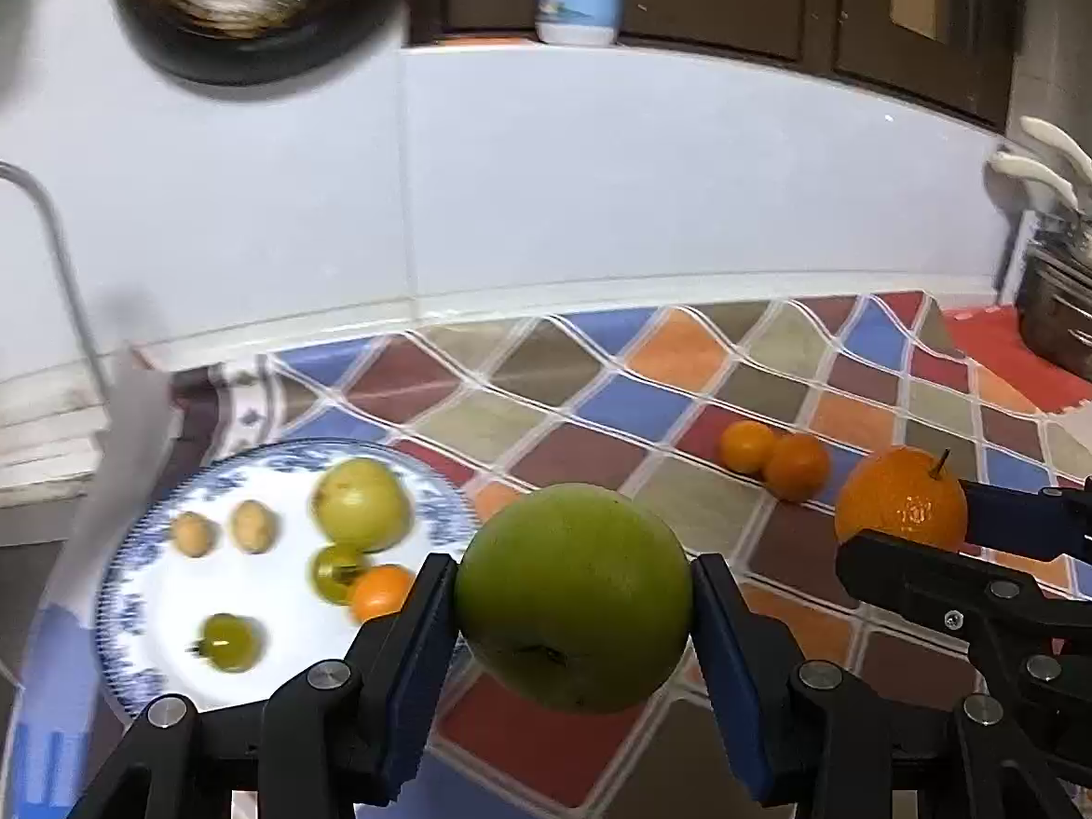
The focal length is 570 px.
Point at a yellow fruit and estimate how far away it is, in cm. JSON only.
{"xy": [359, 504], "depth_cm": 26.1}
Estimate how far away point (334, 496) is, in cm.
25.9
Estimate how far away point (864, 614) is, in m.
0.257
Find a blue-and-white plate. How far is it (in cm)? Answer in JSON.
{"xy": [157, 596], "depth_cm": 23.6}
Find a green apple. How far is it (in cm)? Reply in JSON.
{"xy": [571, 588], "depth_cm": 9.7}
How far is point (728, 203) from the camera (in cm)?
44.7
